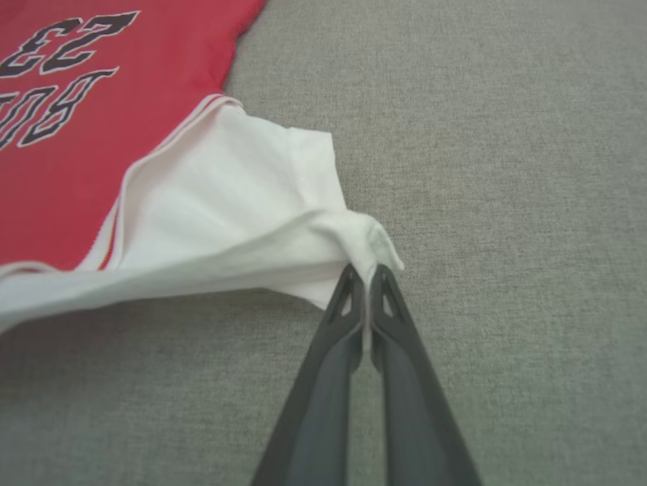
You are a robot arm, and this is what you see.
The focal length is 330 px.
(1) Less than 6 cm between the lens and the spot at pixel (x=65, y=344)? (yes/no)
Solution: No
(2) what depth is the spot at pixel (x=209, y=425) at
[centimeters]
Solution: Maybe 12.1 cm.
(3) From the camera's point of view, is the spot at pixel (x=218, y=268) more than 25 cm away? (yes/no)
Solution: No
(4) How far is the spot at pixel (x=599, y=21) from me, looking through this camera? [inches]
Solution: About 7.5 in.
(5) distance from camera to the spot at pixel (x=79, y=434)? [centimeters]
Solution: Its depth is about 12.8 cm.
